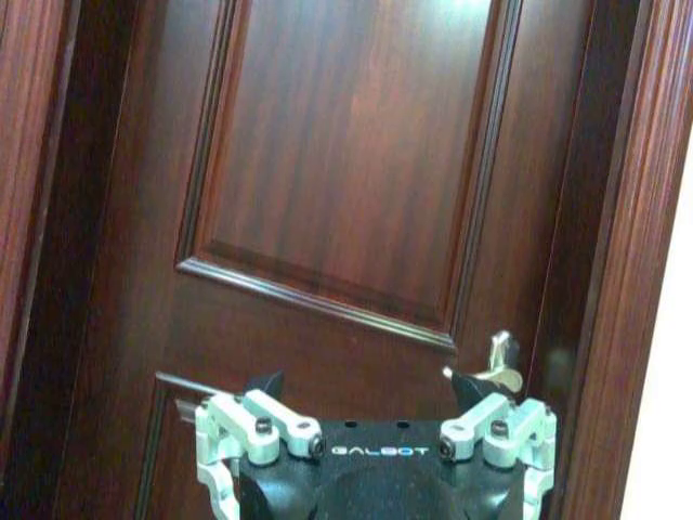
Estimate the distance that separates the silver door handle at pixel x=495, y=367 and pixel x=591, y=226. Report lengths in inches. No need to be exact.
around 7 in

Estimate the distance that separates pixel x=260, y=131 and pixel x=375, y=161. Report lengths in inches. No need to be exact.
around 7 in

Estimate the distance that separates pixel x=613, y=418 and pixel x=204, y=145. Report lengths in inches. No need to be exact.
around 24 in

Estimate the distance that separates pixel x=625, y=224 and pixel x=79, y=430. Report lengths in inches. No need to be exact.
around 30 in

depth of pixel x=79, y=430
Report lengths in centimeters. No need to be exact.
around 50 cm

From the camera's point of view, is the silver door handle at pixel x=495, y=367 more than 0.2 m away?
yes

